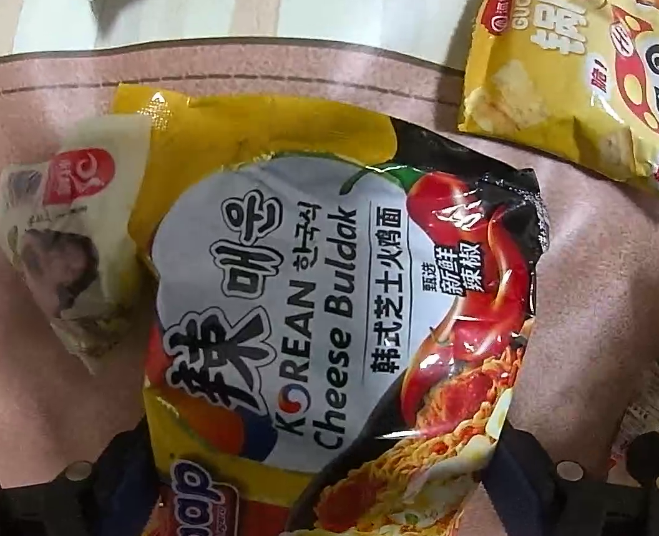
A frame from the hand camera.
Q: I want to know how far the spot at (309, 531) is from the camera. Reply in plain English.
A: Roughly 7.3cm from the viewpoint.
Q: What's the camera's distance to the spot at (180, 48)? Reply in plain English.
A: About 8.8cm from the camera.
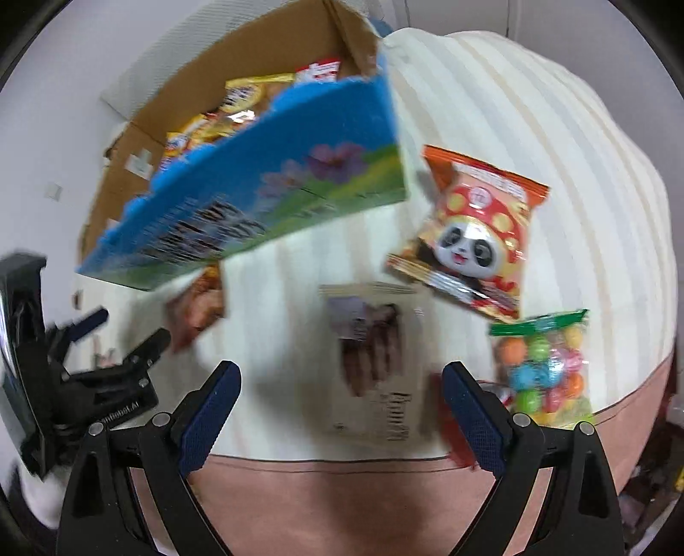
Q: I want to know how far the spot at (436, 438) is from the camera. Reply in plain English.
A: Roughly 15.1cm from the viewpoint.
Q: What's the camera's distance to the spot at (183, 389)? Reply in plain English.
A: About 21.9cm from the camera.
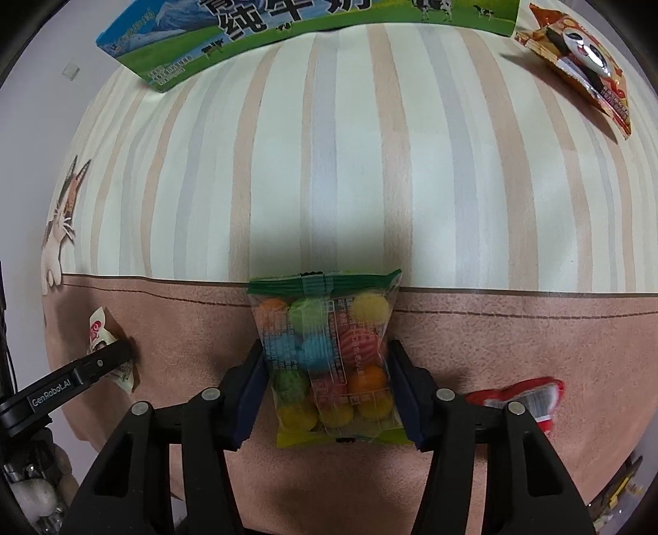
Q: I want to know how far the spot at (297, 248) is from the camera. Reply in plain English.
A: Roughly 11.0cm from the viewpoint.
Q: What's the camera's distance to the spot at (407, 402)? Reply in plain English.
A: About 7.5cm from the camera.
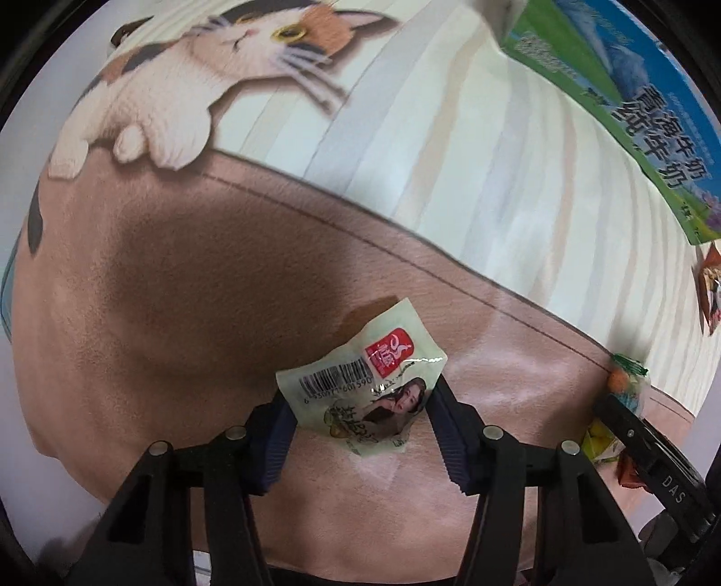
Q: I want to know how far the spot at (511, 306) is from the camera. Reply in plain English.
A: Roughly 10.8cm from the viewpoint.
Q: What's the camera's distance to the spot at (327, 333)? Reply in plain English.
A: About 11.1cm from the camera.
